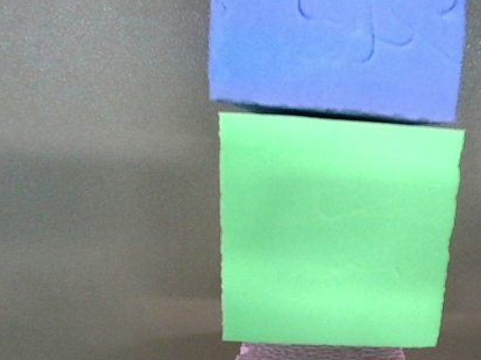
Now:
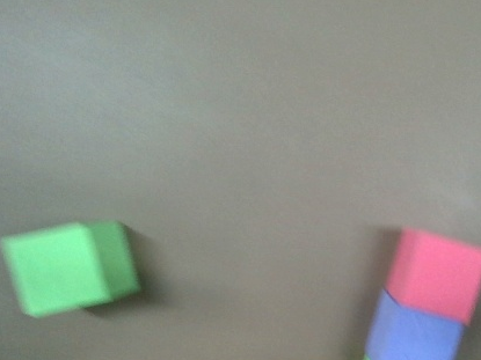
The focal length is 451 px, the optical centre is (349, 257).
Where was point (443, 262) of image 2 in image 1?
out of view
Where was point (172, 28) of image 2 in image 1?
out of view
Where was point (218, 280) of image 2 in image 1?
out of view
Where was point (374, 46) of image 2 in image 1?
out of view
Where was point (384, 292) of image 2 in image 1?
out of view
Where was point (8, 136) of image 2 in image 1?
out of view
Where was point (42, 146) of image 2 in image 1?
out of view
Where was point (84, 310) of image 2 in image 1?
out of view
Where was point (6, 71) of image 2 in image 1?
out of view
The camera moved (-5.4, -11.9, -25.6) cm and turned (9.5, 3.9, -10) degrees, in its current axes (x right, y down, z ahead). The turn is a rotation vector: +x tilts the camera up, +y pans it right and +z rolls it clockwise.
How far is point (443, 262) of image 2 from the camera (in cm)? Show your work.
In image 1: out of view, so can't triangulate
Depth ≈ 34.3 cm
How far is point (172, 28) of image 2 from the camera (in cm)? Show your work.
In image 1: out of view, so can't triangulate
Depth ≈ 36.5 cm
